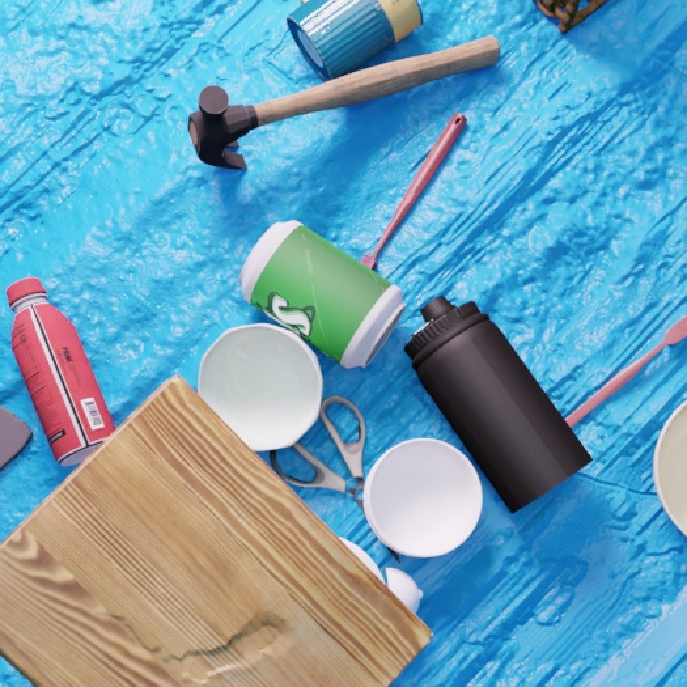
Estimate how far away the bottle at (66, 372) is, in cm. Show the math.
Edges: (19, 279), (88, 456)
Actual span across the line of sight ≈ 17.7 cm
Span in the image = √((88 - 19)² + (456 - 279)²) = 190 px
Focal length ≈ 1200 px
Distance = focal length × actual span / span in the image = 1200 × 17.7 / 190 = 111.8 cm
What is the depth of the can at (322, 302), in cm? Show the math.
Edges: (253, 247), (387, 337)
Actual span across the line of sight ≈ 14.8 cm
Span in the image = √((387 - 253)² + (337 - 247)²) = 161 px
Distance = focal length × actual span / span in the image = 1200 × 14.8 / 161 = 110.3 cm
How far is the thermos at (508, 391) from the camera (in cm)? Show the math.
Edges: (422, 307), (554, 487)
Actual span across the line of sight ≈ 20.0 cm
Span in the image = √((554 - 422)² + (487 - 307)²) = 223 px
Distance = focal length × actual span / span in the image = 1200 × 20.0 / 223 = 107.6 cm
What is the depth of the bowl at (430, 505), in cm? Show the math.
Edges: (362, 498), (483, 498)
Actual span across the line of sight ≈ 10.9 cm
Span in the image = 483 - 362 = 121 px
Distance = focal length × actual span / span in the image = 1200 × 10.9 / 121 = 108.1 cm
